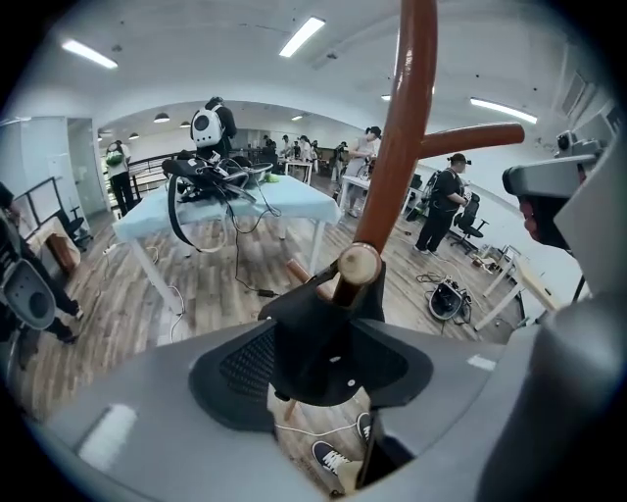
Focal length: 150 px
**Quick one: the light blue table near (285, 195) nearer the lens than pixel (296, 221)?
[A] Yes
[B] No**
[A] Yes

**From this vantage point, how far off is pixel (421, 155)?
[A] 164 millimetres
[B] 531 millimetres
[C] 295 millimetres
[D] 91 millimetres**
[D] 91 millimetres

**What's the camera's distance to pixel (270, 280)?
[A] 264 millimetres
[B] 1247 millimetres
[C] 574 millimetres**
[B] 1247 millimetres

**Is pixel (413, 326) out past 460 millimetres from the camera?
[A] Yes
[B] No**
[A] Yes

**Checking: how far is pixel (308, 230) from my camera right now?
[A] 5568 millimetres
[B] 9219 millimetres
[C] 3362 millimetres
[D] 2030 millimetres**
[D] 2030 millimetres

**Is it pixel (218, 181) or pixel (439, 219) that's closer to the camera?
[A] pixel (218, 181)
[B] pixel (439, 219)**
[A] pixel (218, 181)

